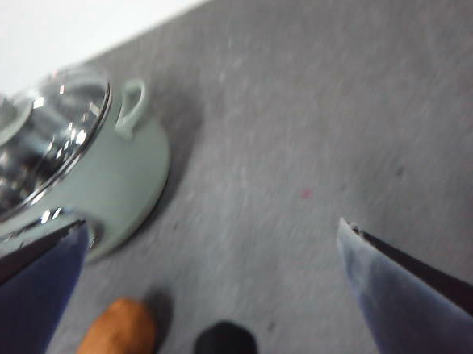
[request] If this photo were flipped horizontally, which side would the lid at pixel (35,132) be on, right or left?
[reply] Right
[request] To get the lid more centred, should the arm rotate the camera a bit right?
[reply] No
